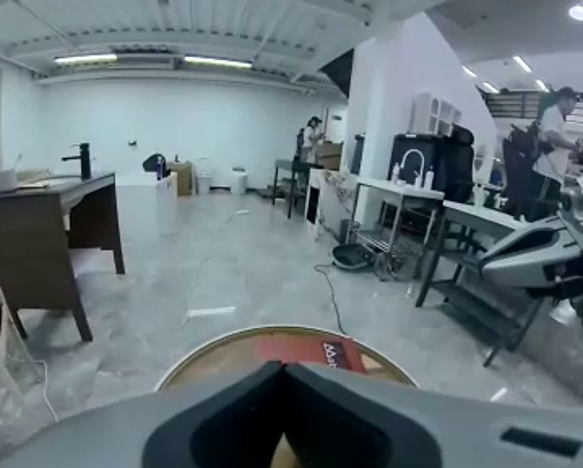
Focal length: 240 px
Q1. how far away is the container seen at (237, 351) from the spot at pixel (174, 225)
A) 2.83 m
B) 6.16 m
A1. A

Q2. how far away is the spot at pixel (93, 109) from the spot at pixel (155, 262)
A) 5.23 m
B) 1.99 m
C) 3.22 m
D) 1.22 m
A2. A

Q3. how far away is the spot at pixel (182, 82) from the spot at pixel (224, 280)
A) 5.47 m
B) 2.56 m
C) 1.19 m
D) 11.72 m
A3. A

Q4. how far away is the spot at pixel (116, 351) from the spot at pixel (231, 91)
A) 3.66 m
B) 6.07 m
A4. B

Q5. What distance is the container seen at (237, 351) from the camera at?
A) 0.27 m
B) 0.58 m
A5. B

